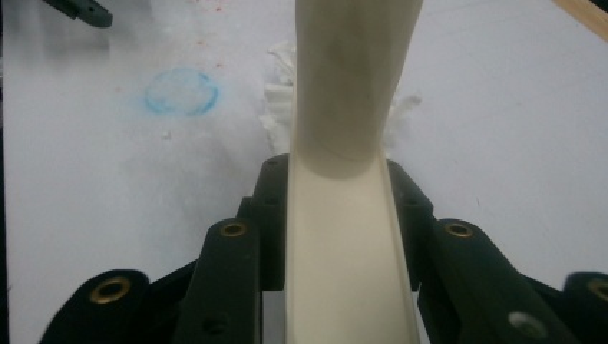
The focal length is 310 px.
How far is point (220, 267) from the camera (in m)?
0.061
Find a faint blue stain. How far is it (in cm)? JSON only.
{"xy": [182, 92], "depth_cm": 21.6}
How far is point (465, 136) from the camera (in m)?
0.222
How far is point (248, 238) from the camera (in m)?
0.069
